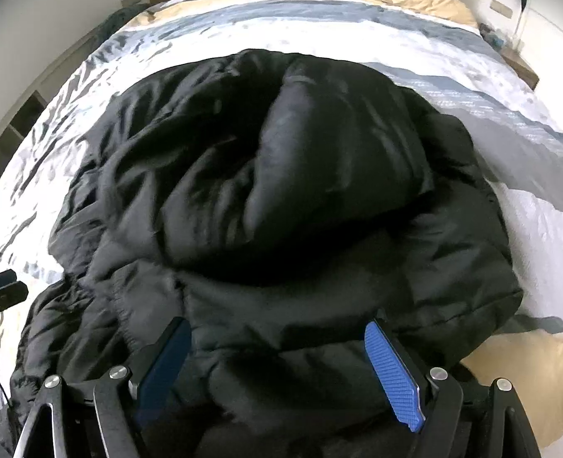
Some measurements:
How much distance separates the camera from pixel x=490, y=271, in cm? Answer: 12.6 cm
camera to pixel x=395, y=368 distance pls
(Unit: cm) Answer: 7.1 cm
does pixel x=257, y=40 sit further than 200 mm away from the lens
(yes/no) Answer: Yes
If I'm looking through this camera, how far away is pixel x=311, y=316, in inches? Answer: 4.7 in
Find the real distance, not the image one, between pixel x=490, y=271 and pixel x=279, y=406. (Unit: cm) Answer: 15.6 cm
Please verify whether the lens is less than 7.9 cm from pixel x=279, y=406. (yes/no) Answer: No
